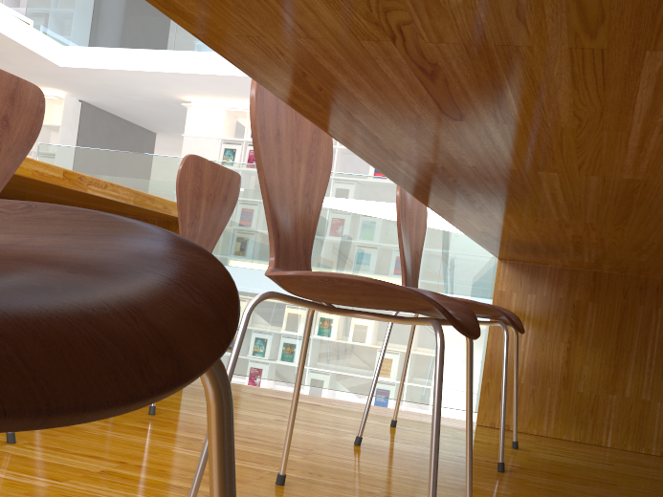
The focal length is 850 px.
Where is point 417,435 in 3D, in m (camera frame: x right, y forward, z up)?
(0.25, 2.41, -0.54)

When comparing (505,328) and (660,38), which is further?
(505,328)

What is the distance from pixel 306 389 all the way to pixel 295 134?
25.6 feet

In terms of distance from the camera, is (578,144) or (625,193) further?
(625,193)

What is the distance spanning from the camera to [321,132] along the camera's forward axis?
1.56m

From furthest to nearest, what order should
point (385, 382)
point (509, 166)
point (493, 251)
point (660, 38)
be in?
point (385, 382), point (493, 251), point (509, 166), point (660, 38)

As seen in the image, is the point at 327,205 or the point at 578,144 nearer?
the point at 578,144

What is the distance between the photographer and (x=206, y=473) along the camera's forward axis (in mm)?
1602

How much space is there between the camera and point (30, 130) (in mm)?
1627

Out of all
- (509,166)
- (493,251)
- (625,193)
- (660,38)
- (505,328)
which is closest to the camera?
(660,38)

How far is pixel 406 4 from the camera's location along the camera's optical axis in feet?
1.74

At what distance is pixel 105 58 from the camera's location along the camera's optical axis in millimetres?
8748

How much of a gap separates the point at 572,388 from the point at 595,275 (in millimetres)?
370

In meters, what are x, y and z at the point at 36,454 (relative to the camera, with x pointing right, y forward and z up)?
(-0.56, 1.58, -0.39)

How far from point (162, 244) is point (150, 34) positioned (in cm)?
879

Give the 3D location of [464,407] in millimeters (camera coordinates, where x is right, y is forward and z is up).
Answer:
(453, 2867, -542)

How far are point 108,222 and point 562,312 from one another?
2480 millimetres

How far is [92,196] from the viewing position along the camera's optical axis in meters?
2.40

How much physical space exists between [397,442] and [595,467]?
54cm

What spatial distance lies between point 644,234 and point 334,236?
1541 mm

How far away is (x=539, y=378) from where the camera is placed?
2752 millimetres

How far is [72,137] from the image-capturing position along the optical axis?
34.4ft

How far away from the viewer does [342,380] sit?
9.72 ft
